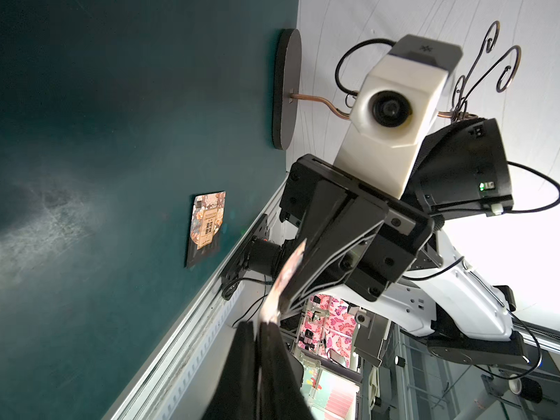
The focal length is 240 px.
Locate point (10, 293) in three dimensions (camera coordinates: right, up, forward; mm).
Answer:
(-155, -45, 122)

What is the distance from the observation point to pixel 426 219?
0.164 metres

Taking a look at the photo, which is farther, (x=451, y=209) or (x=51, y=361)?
(x=451, y=209)

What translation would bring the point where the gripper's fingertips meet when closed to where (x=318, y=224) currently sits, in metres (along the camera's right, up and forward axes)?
(0.032, 0.040, 0.053)

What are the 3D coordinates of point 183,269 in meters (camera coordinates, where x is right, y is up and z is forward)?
(-0.123, -0.070, 0.289)

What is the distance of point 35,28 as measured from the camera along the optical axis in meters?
0.107

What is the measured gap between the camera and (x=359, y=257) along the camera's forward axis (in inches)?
6.51

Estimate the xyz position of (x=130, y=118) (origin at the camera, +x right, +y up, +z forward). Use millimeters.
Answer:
(-117, 67, 170)

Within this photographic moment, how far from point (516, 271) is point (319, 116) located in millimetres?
628

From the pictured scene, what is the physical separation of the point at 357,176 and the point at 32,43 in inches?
7.89

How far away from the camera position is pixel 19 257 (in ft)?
0.403

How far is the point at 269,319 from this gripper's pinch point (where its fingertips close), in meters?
0.007

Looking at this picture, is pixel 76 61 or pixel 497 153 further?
pixel 497 153

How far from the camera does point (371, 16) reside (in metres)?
0.503

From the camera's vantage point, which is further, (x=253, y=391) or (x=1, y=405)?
(x=1, y=405)

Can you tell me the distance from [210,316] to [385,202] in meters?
0.343

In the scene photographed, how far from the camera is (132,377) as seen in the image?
243 millimetres

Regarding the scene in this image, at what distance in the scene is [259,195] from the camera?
0.507 meters

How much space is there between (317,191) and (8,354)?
0.696ft

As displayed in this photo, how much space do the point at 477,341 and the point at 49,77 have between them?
531 mm

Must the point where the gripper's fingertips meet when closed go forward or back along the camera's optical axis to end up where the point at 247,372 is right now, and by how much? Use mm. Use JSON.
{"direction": "back", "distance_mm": 26}

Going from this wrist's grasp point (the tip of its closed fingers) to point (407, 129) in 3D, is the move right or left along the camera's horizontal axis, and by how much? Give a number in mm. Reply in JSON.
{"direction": "right", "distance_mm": 70}

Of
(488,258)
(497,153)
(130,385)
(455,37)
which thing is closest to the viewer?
(497,153)

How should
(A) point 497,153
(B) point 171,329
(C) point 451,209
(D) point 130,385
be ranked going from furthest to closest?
(B) point 171,329 → (D) point 130,385 → (C) point 451,209 → (A) point 497,153

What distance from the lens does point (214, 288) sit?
39.1cm

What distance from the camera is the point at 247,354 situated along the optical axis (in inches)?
3.06

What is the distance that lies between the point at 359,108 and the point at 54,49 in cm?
16.9
